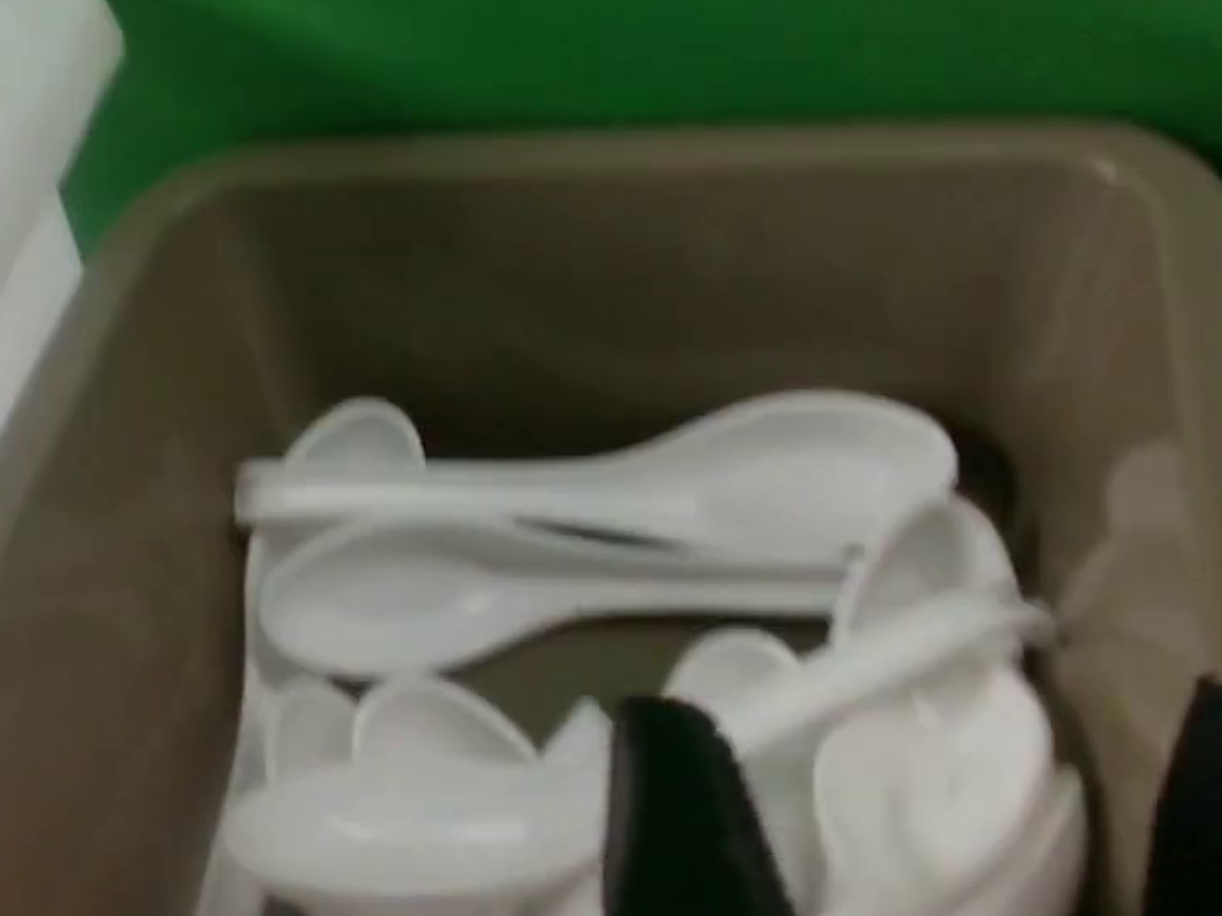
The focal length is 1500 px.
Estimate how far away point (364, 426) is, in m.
0.333
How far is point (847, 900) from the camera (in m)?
0.242
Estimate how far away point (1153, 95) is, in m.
0.291
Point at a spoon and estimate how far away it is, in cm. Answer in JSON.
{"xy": [783, 477], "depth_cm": 31.2}
